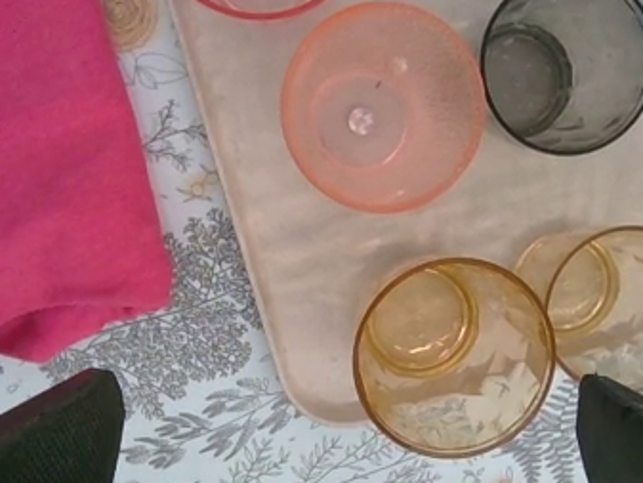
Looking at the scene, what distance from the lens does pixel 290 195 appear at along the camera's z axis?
381 millimetres

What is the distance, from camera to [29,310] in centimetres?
35.7

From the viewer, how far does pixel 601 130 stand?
0.324m

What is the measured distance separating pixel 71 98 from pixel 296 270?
13.4 centimetres

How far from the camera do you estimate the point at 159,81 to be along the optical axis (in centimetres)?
37.5

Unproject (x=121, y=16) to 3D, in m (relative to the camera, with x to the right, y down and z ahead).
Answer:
(-0.097, -0.108, 0.371)

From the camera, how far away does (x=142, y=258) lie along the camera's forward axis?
0.353 meters

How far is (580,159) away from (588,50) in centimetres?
5.9

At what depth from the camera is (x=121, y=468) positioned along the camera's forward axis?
0.393 meters

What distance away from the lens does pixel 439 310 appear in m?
0.387

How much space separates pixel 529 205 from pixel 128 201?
0.200 meters

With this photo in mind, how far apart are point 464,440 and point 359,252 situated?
11.6 centimetres

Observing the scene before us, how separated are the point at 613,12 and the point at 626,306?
147 millimetres

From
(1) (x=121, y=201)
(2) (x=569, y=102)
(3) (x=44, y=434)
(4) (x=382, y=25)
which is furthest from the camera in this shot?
(2) (x=569, y=102)

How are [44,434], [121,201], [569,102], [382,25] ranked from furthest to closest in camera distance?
[569,102]
[121,201]
[382,25]
[44,434]

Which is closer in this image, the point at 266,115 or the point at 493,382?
the point at 493,382

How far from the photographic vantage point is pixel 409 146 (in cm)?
30.0

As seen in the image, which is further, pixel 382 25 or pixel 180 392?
pixel 180 392

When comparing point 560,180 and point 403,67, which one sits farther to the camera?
point 560,180

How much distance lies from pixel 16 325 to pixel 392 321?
0.187 m

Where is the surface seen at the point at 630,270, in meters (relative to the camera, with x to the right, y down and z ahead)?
(0.159, 0.015, 0.380)

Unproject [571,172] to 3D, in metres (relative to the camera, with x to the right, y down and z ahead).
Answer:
(0.129, -0.035, 0.386)

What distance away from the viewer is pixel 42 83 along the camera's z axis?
343 millimetres
